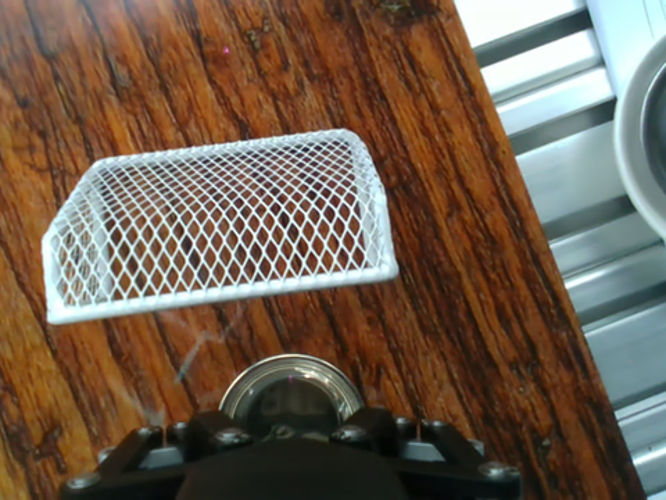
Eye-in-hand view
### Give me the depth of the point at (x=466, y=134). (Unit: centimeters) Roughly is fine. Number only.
28

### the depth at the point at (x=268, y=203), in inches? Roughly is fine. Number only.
11

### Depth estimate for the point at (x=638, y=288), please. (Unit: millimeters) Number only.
284

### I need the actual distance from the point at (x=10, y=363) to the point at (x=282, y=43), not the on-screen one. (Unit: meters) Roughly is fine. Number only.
0.18

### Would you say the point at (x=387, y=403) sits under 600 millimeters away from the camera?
yes

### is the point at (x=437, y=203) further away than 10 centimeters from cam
yes

